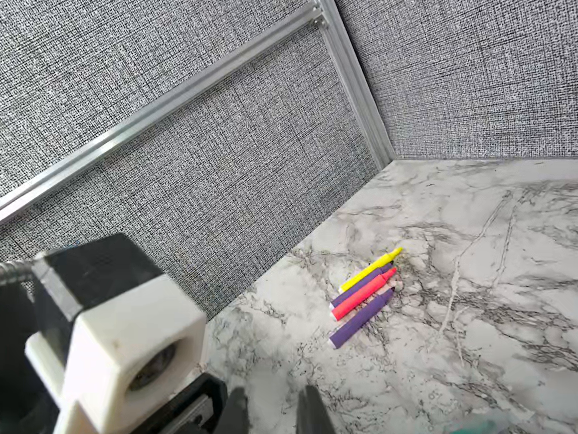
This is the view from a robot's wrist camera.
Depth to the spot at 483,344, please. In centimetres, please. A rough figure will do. I'd estimate 36 centimetres.
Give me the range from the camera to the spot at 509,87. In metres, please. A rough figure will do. That's 0.60 metres.
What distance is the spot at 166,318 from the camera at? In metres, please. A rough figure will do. 0.09 metres from the camera.
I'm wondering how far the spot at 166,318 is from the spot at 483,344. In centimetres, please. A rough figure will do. The distance is about 38 centimetres.
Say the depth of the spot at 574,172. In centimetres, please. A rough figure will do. The camera is 50 centimetres from the spot at 574,172.
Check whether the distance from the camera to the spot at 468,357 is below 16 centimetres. no
